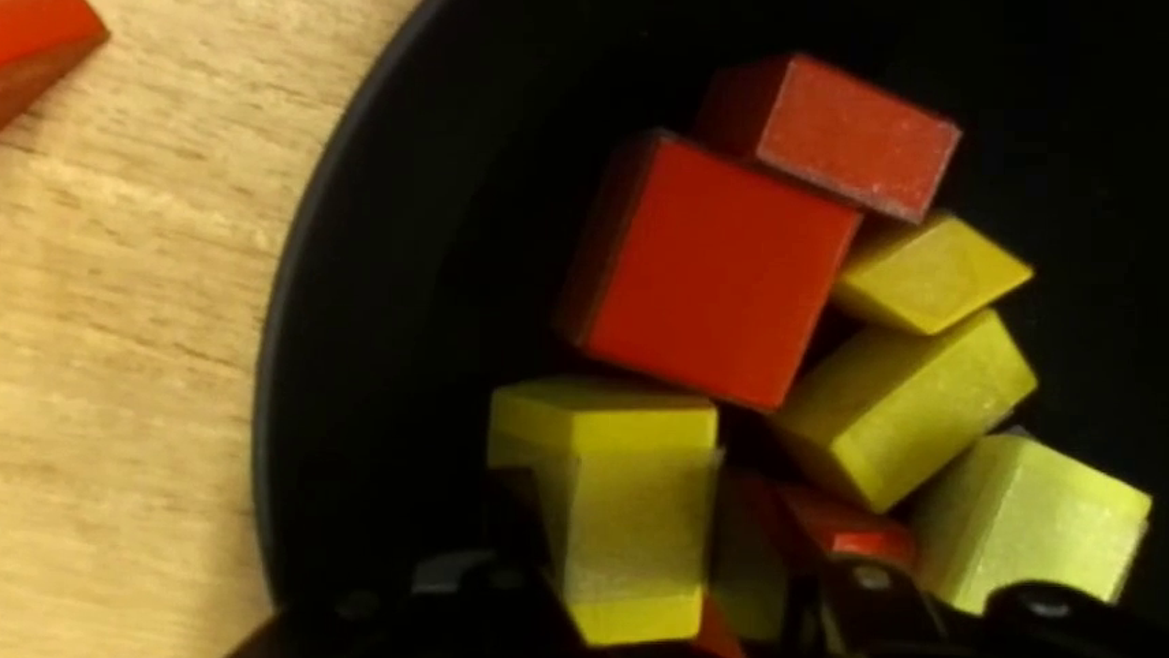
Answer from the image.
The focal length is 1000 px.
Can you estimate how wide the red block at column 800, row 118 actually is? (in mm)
Around 17 mm, I'd say.
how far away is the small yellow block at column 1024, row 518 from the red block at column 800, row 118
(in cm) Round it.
I'd say 8 cm.
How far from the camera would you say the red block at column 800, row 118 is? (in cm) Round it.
I'd estimate 15 cm.
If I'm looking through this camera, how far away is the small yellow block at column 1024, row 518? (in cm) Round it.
The small yellow block at column 1024, row 518 sits about 17 cm away.
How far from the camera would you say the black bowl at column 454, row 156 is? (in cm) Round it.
Approximately 16 cm.
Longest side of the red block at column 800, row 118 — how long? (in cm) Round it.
Best guess, 4 cm.
